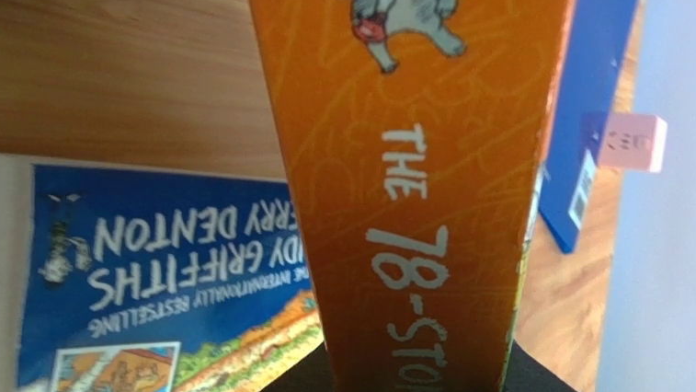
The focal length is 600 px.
What's the distance to the orange book near (439, 177) from the camera position in m? Digits only. 0.060
What's the distance to the spot at (335, 331) from the camera position in m? Digits only. 0.078
What's the distance to the spot at (183, 228) from the camera position in m? Digits only. 0.173
What's the distance to the spot at (341, 257) from the camera position in m? Digits only. 0.070
